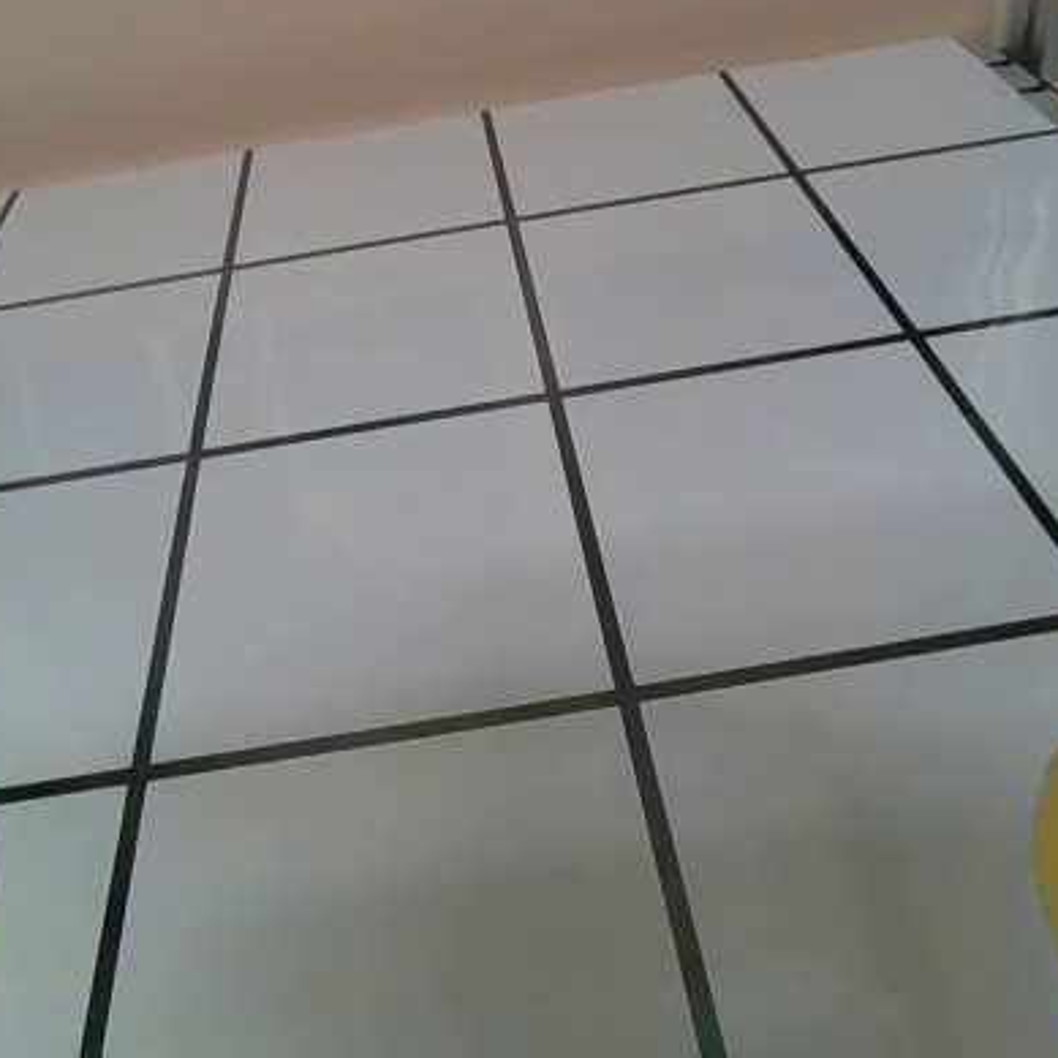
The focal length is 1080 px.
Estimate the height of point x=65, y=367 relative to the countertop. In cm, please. 0.0 cm
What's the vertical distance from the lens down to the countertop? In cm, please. 18.1 cm
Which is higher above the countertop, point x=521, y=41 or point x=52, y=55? Point x=52, y=55
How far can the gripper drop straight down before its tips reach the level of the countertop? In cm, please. 9.6 cm
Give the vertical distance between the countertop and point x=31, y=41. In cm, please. 4.9 cm
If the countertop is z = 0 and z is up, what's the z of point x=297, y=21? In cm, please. 3.9 cm
